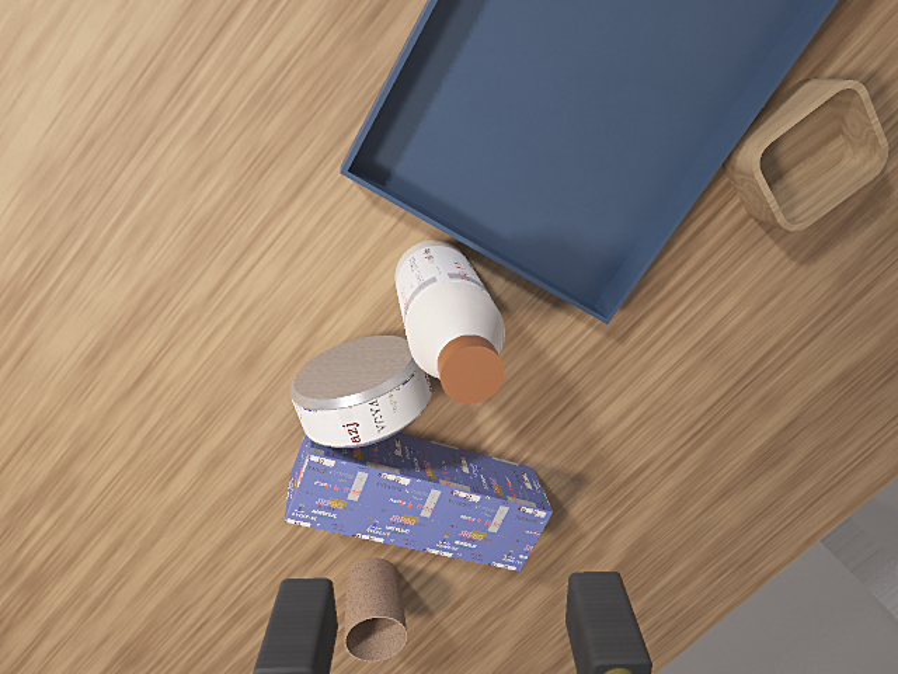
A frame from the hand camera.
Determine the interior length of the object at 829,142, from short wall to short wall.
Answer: About 2.8 in
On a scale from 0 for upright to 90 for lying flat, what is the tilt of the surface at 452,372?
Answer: About 90°
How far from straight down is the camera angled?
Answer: About 25°
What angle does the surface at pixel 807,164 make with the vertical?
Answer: About 90°
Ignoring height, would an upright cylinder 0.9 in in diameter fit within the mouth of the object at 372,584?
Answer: Yes
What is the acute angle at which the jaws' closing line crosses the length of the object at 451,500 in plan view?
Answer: About 23°
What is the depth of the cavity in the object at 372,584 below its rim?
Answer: About 2.3 in
